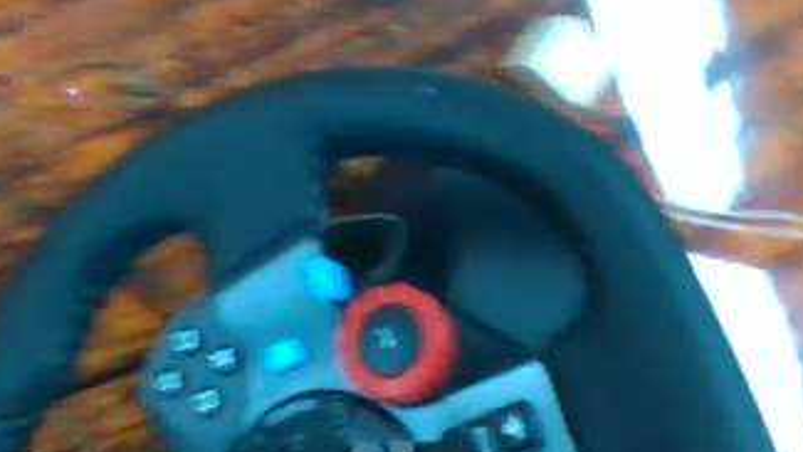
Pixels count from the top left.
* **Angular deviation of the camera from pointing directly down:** 8°
